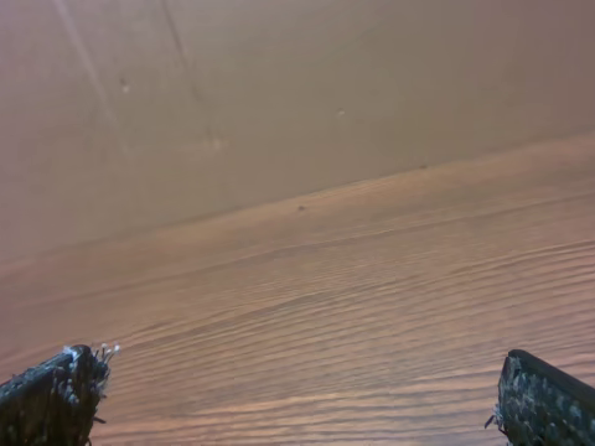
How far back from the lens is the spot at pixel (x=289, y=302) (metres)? 0.407
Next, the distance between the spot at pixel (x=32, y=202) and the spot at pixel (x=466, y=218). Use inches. 26.3
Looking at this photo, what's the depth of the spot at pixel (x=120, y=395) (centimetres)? 35.5
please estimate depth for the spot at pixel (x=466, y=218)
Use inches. 17.8
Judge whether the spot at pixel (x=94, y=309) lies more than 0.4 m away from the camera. yes
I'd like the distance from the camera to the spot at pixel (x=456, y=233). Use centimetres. 43.4
